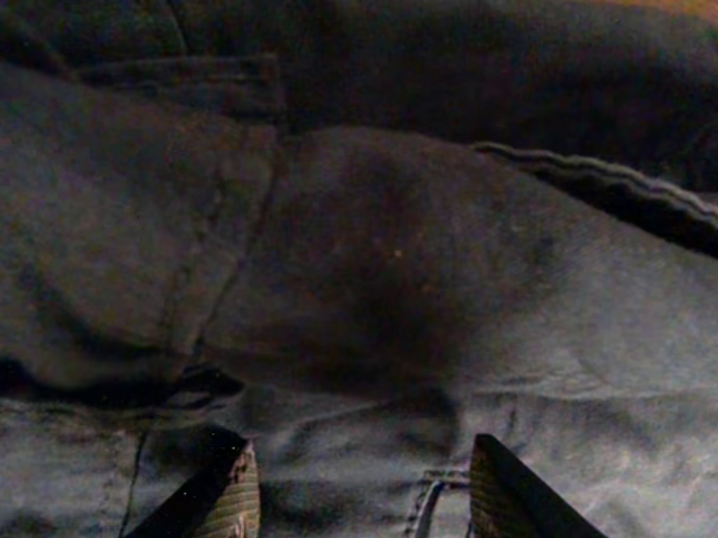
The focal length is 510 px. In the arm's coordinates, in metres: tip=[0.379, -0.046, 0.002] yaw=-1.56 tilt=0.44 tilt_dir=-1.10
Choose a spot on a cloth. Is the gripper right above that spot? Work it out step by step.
Cloth: pixel (136, 240)
Spot straight below the gripper: (341, 433)
Error right in the picture ≈ -0.035 m
Error up in the picture ≈ 0.043 m
Picture right, in the arm's axes = (cos(yaw), sin(yaw)) = (cos(-1.56), sin(-1.56)) = (0.011, -1.000)
Picture up, in the arm's axes = (-sin(yaw), cos(yaw)) = (1.000, 0.011)
Move = error right * picture right + error up * picture up = -0.035 * (0.011, -1.000) + 0.043 * (1.000, 0.011) = (0.043, 0.035) m
New position = tip + move = (0.379, -0.046) + (0.043, 0.035) = (0.422, -0.011) m
Distance to move = sqrt(0.043^2 + 0.035^2) = 0.055 m
Lined up (within 0.02 m)? 0.055 >= 0.02, so no
